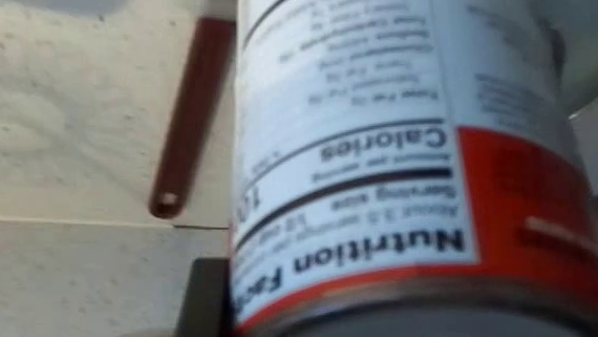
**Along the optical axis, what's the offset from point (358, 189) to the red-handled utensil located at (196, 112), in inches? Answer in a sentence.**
From the viewpoint, the red-handled utensil located at (196, 112) is farther than point (358, 189) by approximately 10.0 in.

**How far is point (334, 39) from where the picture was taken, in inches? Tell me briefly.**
Point (334, 39) sits 6.0 in from the camera.

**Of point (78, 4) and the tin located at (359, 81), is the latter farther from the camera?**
No.

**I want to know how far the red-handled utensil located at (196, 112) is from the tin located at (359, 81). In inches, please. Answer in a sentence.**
Between the red-handled utensil located at (196, 112) and the tin located at (359, 81), the distance is 9.8 in.

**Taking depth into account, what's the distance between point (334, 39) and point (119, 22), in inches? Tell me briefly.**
Point (334, 39) and point (119, 22) sit about 8.1 in from each other.

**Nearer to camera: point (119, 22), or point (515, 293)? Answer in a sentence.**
Between point (119, 22) and point (515, 293), the one more in the foreground is point (515, 293).

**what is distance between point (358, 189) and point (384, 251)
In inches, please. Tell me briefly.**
The estimated distance from point (384, 251) to point (358, 189) is 0.5 in.

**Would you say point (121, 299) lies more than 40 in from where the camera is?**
No.

